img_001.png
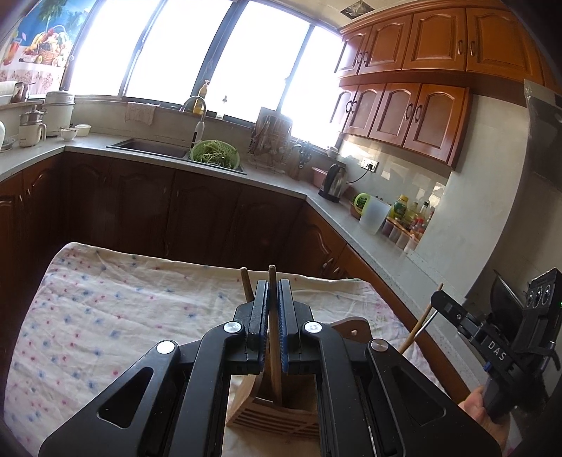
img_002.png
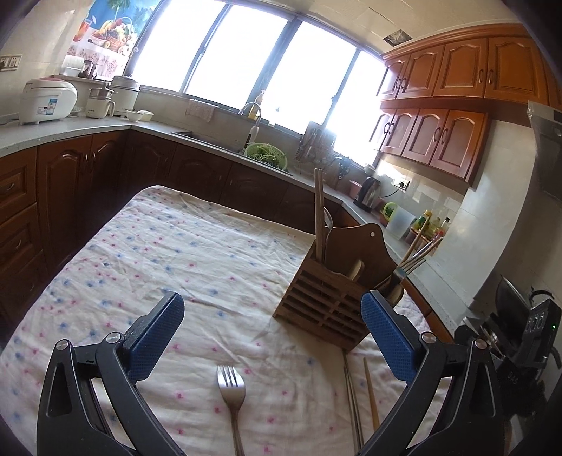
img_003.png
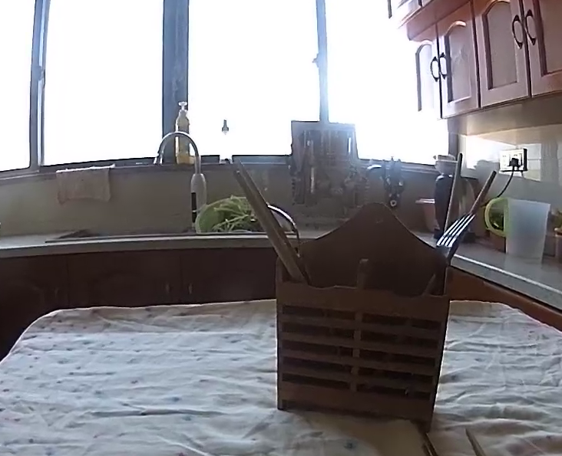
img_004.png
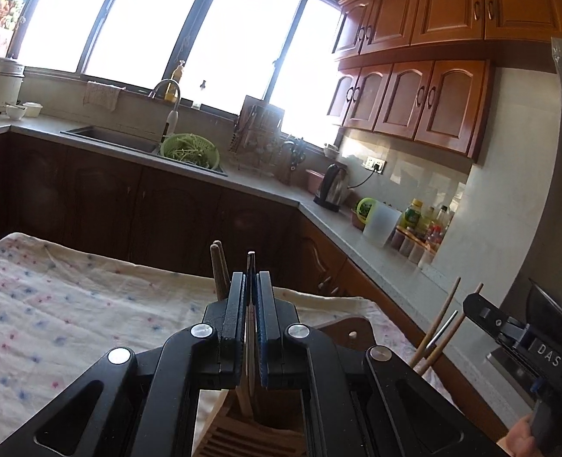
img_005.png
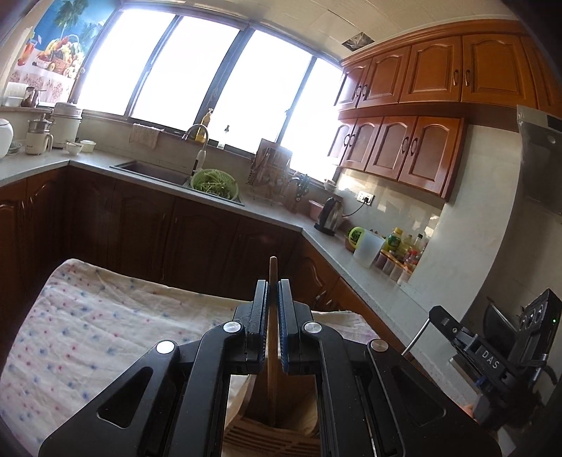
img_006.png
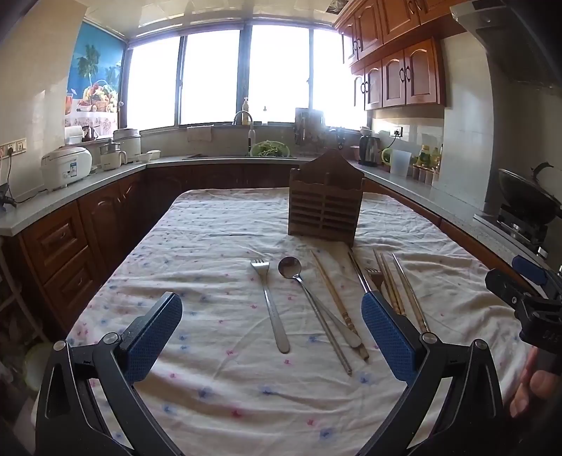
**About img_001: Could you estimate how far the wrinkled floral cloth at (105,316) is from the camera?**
About 0.244m

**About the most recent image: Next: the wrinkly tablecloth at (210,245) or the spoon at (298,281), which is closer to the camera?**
The spoon

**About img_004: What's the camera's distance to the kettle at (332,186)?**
About 1.355m

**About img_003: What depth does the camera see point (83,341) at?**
About 0.573m

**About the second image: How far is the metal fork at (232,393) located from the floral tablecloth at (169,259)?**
About 0.229m

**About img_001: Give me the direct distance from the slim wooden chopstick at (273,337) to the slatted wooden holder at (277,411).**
About 0.092m

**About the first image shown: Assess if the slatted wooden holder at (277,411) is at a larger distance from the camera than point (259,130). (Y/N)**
N

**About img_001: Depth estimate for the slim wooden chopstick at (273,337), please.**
About 0.118m

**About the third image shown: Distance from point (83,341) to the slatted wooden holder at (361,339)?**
About 0.382m

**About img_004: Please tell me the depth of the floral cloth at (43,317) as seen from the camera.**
About 0.220m

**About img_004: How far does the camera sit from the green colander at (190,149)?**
About 1.250m

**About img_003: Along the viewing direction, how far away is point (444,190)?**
About 1.536m

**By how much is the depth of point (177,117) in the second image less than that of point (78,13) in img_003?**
0.529m

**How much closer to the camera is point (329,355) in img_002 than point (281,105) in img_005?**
1.378m

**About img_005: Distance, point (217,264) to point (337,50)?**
About 2.002m

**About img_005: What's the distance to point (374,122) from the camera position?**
About 1.216m

